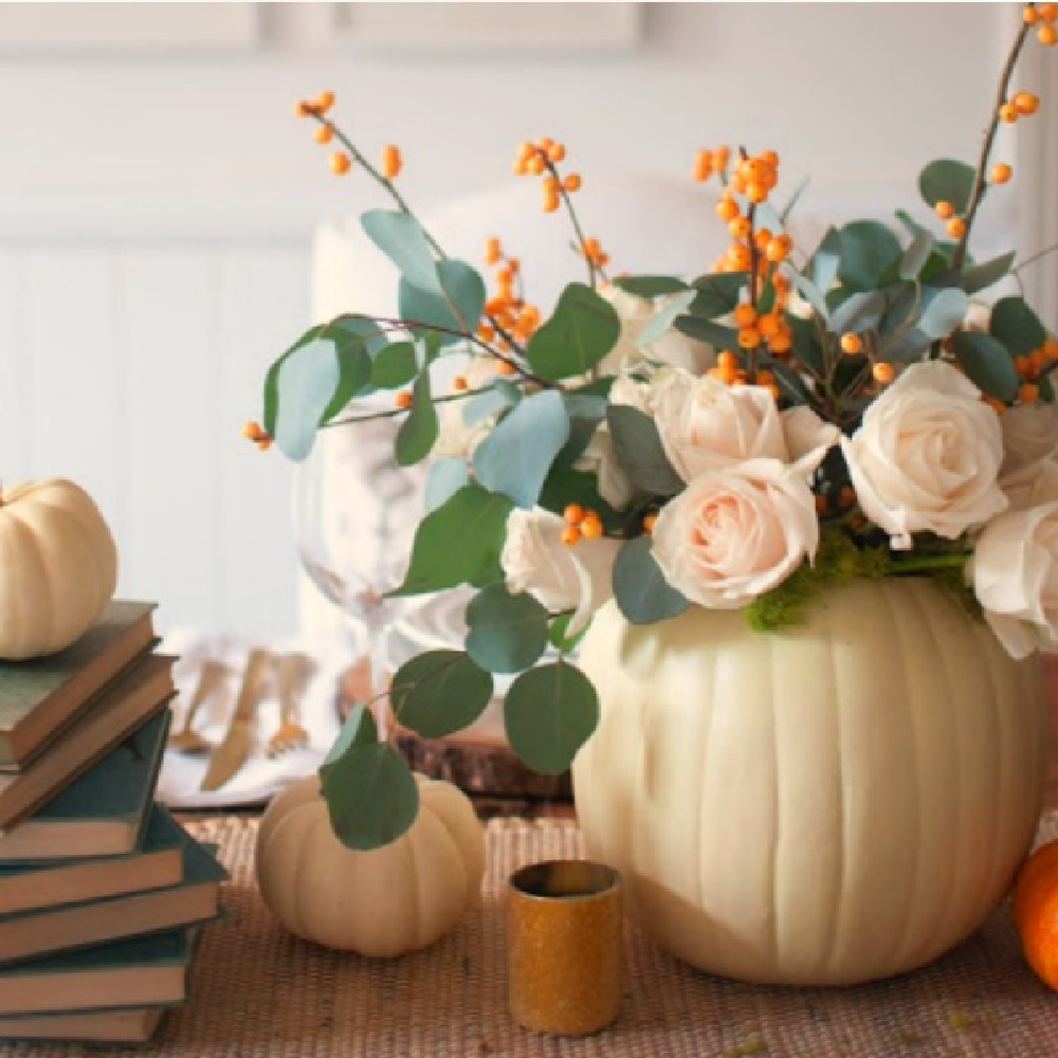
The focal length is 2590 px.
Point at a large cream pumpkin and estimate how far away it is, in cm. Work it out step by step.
Pixel: (812, 781)
Opposite edges: (577, 794), (1043, 768)
Span in pixels = sqrt((1043 - 577)^2 + (794 - 768)^2) = 467 px
Actual span ≈ 19.2 cm
Depth = focal length * actual span / span in pixels = 2590 * 19.2 / 467 = 106.5 cm
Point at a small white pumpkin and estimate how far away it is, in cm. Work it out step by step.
Pixel: (371, 878)
Opposite edges: (257, 872), (484, 872)
Span in pixels = 484 - 257 = 227 px
Actual span ≈ 9.9 cm
Depth = focal length * actual span / span in pixels = 2590 * 9.9 / 227 = 113.0 cm
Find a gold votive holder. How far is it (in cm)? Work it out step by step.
Pixel: (564, 947)
Opposite edges: (564, 860), (564, 1034)
Span in pixels = 1034 - 860 = 174 px
Actual span ≈ 7.1 cm
Depth = focal length * actual span / span in pixels = 2590 * 7.1 / 174 = 105.7 cm
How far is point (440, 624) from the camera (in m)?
1.558
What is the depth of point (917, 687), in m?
1.053
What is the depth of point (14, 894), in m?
1.039
